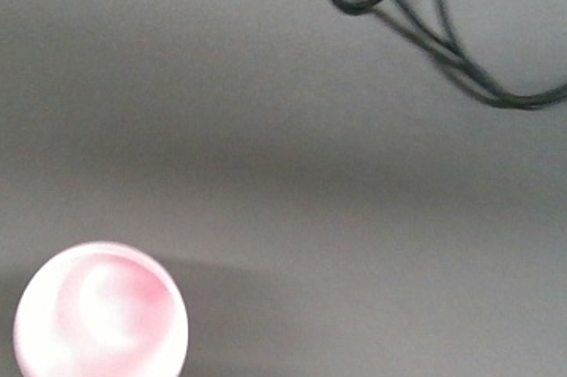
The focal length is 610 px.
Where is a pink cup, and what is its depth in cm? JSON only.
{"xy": [100, 324], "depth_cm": 33.8}
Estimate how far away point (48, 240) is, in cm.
35.2
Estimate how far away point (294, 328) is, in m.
0.357
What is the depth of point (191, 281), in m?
0.354
